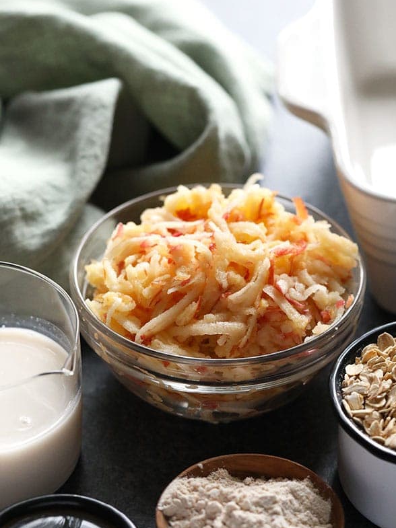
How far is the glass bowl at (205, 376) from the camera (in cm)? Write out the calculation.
Edge pixels: (75, 251), (339, 355)
True span ≈ 13.8 cm
Span in the image = √((339 − 75)² + (355 − 251)²) = 284 px
Focal length ≈ 1530 px
Distance from the camera = focal length × true span / span in the image = 1530 × 13.8 / 284 = 74.3 cm
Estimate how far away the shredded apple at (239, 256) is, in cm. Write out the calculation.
Edge pixels: (87, 288), (358, 253)
True span ≈ 13.5 cm
Span in the image = √((358 − 87)² + (288 − 253)²) = 273 px
Distance from the camera = focal length × true span / span in the image = 1530 × 13.5 / 273 = 75.7 cm
